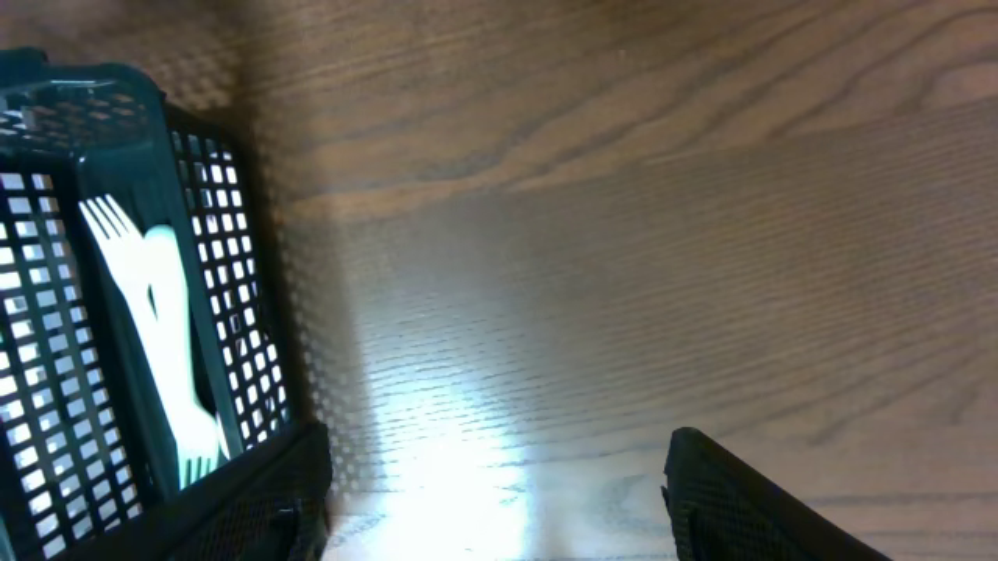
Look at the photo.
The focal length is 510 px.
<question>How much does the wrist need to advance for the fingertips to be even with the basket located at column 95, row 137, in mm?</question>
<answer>198</answer>
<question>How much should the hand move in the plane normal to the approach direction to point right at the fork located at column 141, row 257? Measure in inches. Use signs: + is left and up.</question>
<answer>[+8.1, -1.5]</answer>
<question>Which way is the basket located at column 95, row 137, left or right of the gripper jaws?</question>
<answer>left</answer>
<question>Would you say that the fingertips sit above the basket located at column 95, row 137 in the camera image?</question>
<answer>no</answer>
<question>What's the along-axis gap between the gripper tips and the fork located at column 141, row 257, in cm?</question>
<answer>19.4</answer>
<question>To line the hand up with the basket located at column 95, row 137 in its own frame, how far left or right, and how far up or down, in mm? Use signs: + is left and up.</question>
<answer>[+212, +29]</answer>
